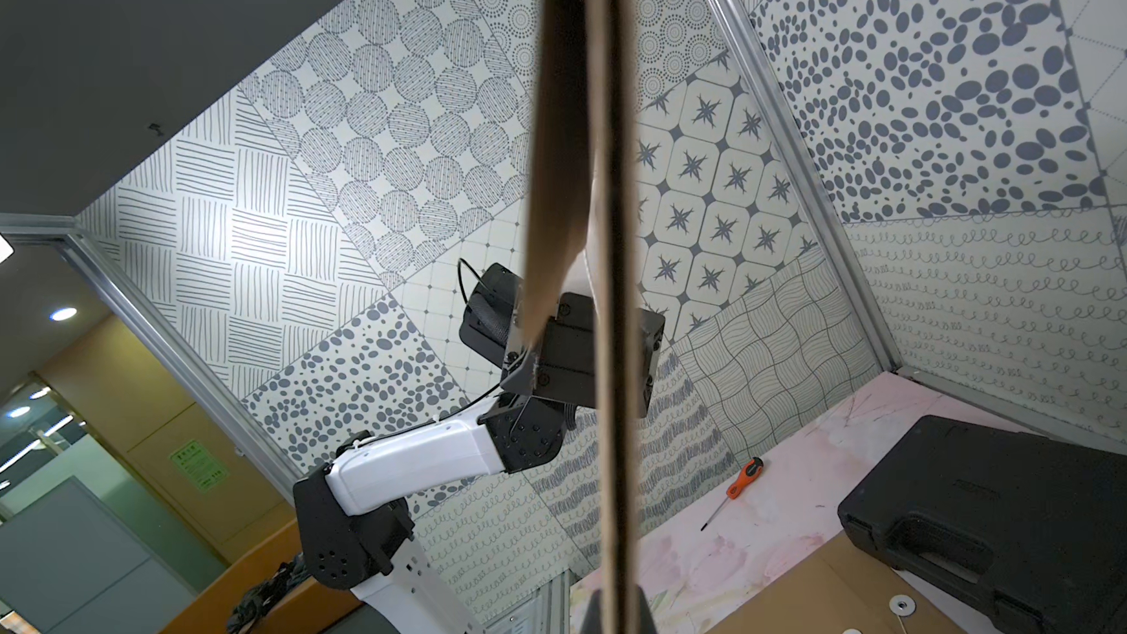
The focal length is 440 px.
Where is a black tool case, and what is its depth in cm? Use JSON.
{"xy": [1050, 531], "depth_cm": 38.6}
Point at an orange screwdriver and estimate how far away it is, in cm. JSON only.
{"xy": [748, 475], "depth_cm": 76.7}
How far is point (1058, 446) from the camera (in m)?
0.440
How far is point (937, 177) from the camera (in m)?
0.516
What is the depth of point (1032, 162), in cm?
41.1
